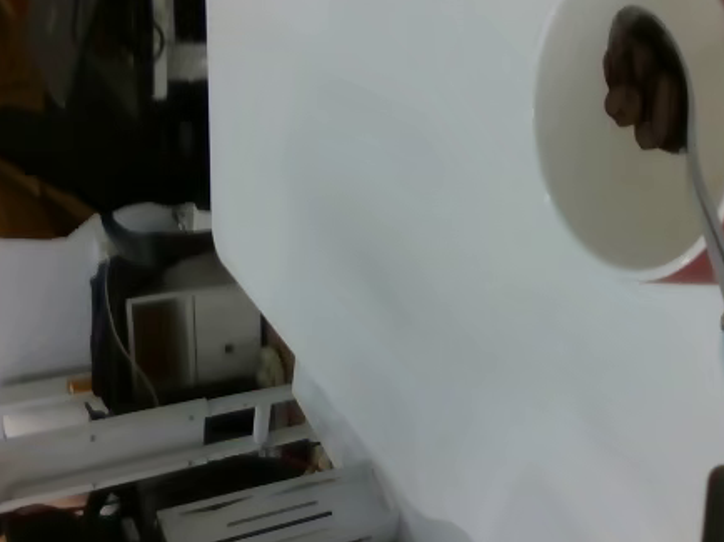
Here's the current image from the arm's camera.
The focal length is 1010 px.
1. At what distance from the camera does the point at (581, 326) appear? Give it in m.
0.41 m
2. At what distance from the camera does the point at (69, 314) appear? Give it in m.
3.37 m
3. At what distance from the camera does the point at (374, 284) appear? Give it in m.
0.59 m
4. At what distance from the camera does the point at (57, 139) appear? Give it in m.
2.23 m
